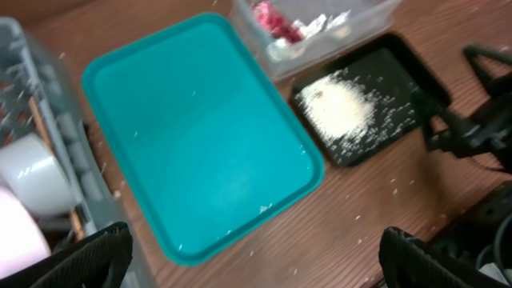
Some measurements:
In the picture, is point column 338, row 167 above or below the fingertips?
above
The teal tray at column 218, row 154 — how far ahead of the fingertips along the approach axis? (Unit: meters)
0.335 meters
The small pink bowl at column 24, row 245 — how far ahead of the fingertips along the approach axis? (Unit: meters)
0.144 meters
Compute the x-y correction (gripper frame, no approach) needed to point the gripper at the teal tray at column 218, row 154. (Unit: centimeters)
left: 6.9 centimeters / down: 14.7 centimeters
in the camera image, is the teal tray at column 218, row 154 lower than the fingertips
no
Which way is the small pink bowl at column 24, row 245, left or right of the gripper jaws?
left
